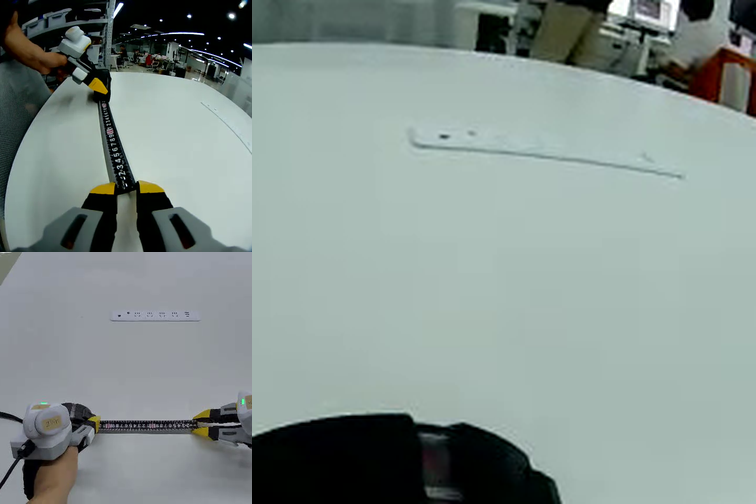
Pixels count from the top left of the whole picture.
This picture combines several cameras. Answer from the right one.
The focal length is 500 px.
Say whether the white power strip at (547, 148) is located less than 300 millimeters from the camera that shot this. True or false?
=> false
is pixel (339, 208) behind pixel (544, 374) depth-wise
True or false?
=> true
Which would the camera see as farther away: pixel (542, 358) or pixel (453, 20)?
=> pixel (453, 20)
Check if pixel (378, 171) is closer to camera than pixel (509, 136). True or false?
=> true
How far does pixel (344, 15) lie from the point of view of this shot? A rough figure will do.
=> approx. 942 millimeters
